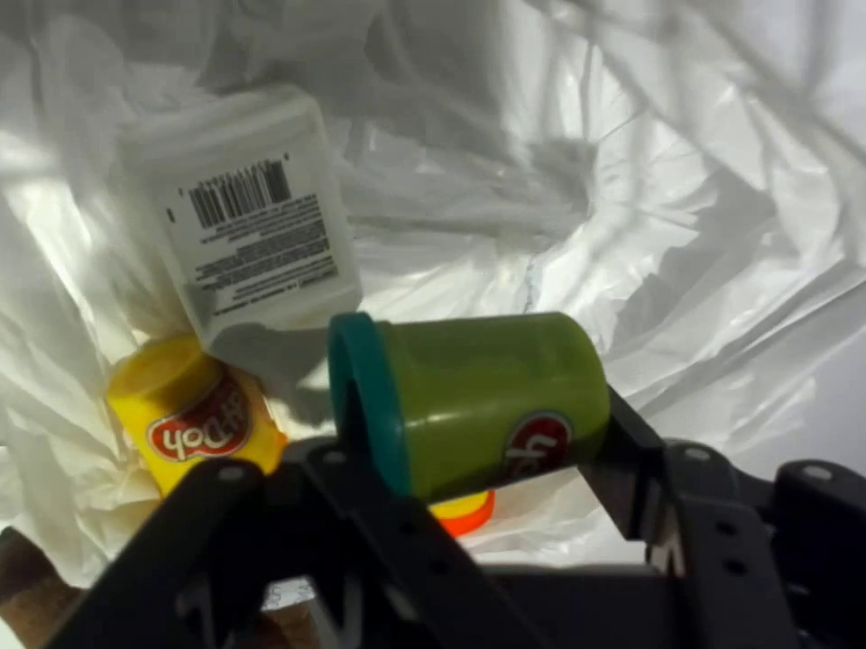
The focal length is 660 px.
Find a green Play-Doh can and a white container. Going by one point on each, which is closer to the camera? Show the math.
Green Play-Doh can: pixel (472, 397), depth ≈ 11.5 cm
White container: pixel (227, 165), depth ≈ 18.0 cm
Comparison: 11.5 < 18.0
Closer to the camera: green Play-Doh can
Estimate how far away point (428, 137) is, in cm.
20.3
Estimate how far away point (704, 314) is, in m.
0.307
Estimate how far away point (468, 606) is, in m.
0.078
